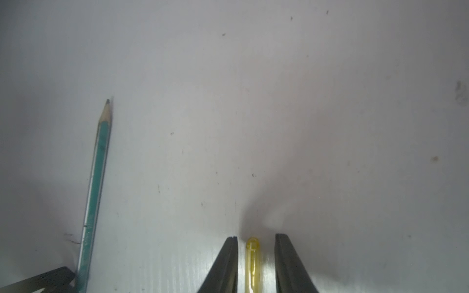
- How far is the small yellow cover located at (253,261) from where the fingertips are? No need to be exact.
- 14 mm, roughly.
